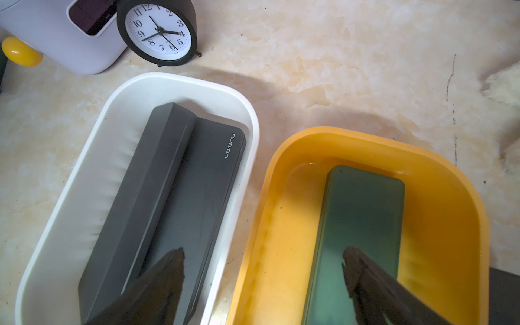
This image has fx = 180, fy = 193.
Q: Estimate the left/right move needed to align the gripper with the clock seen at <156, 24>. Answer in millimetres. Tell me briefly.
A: Best guess: 131 mm left.
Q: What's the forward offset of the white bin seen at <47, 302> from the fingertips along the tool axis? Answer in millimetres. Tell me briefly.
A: It's 26 mm.
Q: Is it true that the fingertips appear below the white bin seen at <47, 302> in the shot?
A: No.
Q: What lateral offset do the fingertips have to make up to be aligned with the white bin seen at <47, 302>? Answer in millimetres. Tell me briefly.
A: Best guess: 188 mm left.
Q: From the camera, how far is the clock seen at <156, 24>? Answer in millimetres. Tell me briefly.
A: Roughly 220 mm from the viewpoint.
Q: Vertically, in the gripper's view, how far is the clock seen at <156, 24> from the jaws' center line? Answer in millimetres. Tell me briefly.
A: A correction of 127 mm up.
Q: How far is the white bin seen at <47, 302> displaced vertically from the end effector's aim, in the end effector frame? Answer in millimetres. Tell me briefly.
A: You need 88 mm down.
